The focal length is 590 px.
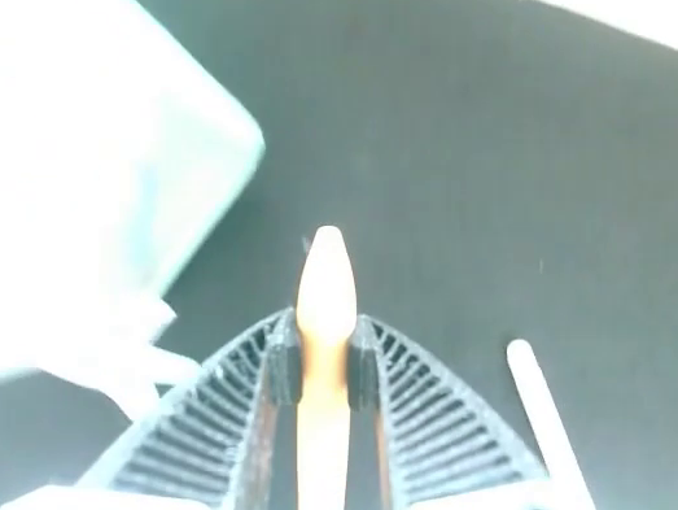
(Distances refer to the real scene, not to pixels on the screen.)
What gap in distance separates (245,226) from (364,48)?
0.517 ft

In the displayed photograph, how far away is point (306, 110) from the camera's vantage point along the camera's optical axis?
39.7 centimetres

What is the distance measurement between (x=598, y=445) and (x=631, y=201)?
154 millimetres

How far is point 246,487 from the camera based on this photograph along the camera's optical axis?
9.4cm

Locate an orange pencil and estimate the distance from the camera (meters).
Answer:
[324, 279], 0.135 meters

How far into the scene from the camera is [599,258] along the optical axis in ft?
1.176

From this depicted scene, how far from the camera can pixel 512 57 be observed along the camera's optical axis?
1.351 feet

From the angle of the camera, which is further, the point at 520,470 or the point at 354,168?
the point at 354,168

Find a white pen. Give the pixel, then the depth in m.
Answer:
(541, 405), 0.322 m

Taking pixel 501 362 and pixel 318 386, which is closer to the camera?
pixel 318 386

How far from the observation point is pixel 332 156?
15.11 inches

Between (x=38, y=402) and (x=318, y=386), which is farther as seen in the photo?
(x=38, y=402)

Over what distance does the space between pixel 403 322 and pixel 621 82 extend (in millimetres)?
233

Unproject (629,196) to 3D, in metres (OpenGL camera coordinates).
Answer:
(0.186, 0.037, -0.374)

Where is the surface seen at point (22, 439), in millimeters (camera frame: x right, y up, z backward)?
(-167, -97, -316)

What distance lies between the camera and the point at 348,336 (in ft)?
0.449

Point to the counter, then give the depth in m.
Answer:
[555,165], 0.382 m

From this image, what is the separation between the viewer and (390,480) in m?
0.091

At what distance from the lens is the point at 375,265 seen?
35.6 cm

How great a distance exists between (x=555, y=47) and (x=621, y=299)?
18.6cm
